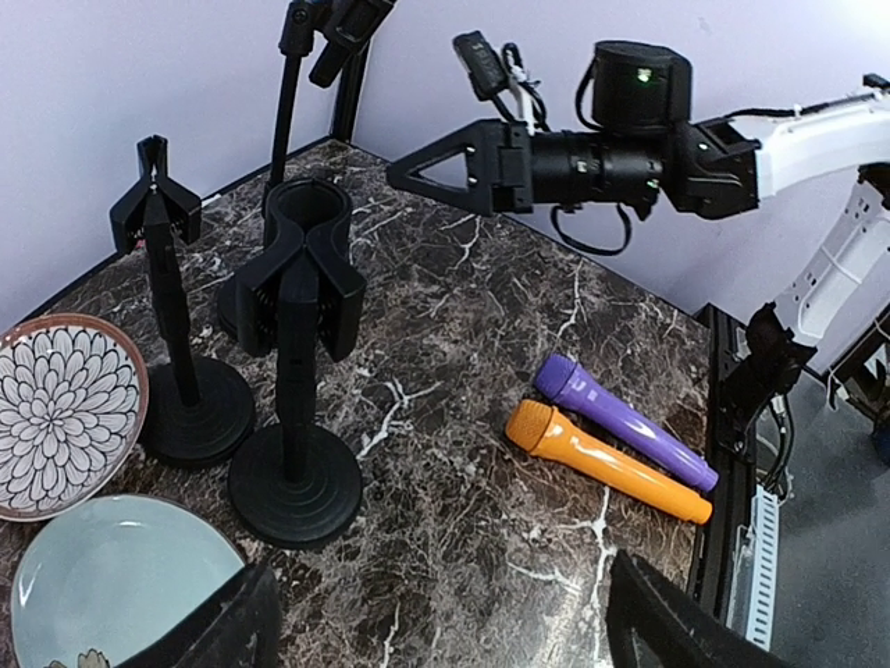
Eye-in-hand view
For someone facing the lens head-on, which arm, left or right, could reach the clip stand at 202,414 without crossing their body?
Right.
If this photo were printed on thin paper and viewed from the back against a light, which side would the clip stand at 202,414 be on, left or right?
Right.
